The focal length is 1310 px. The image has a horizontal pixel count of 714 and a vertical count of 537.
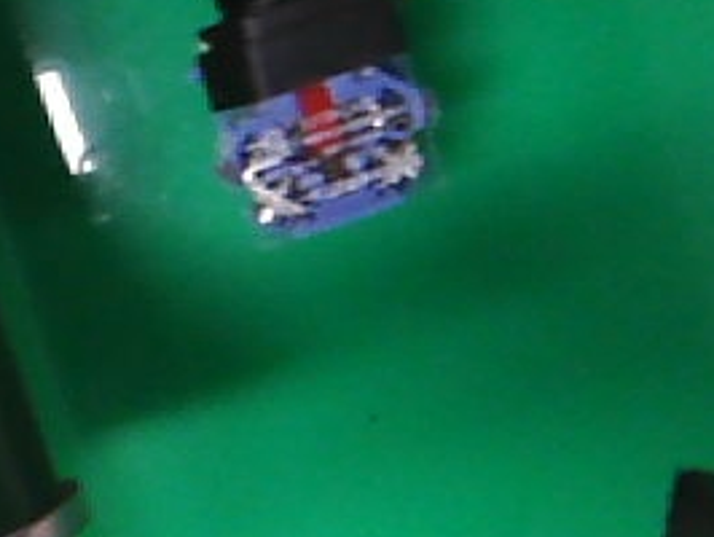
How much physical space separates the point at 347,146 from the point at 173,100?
0.047 metres

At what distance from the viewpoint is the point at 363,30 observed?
203mm

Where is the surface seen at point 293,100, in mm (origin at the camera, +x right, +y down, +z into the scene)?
(-10, -26, 203)

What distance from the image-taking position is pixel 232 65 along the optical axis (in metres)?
0.204

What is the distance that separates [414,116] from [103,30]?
65 millimetres

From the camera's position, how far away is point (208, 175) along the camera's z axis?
0.784ft

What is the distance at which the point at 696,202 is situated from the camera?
0.250 m

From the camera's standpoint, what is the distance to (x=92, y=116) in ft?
0.773

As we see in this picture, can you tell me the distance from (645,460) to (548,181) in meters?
0.056

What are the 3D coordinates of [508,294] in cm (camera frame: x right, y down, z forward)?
(2.8, 0.5, 24.8)

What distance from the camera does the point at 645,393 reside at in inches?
9.97

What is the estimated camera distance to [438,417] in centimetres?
24.9

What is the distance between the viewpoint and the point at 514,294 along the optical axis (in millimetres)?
248

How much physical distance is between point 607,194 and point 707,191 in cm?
1.9

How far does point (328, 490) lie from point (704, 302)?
0.079m

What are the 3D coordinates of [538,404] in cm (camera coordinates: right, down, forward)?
(3.4, 2.6, 25.1)

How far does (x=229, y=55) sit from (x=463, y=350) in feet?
0.253

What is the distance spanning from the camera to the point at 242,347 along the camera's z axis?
0.799 ft
